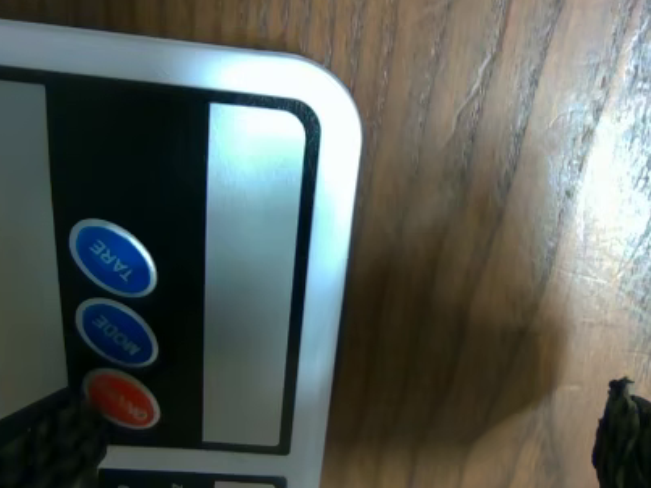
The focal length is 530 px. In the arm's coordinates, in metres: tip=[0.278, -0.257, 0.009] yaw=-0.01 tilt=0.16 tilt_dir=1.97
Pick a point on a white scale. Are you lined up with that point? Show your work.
White scale: pixel (97, 180)
Spot straight below the gripper: (355, 367)
Error right in the image: about -0.040 m
Error up in the image: about 0.045 m
Image right, in the arm's axes = (cos(yaw), sin(yaw)) = (cos(-0.01), sin(-0.01)) = (1.000, -0.010)
Image up, in the arm's axes = (-sin(yaw), cos(yaw)) = (0.010, 1.000)
Move = error right * image right + error up * image up = -0.040 * (1.000, -0.010) + 0.045 * (0.010, 1.000) = (-0.040, 0.045) m
Target = tip + move = (0.278, -0.257) + (-0.040, 0.045) = (0.238, -0.212) m
Length of the move = sqrt((-0.040)^2 + 0.045^2) = 0.060 m
Lined up (within 0.02 m)? 0.060 >= 0.02, so no
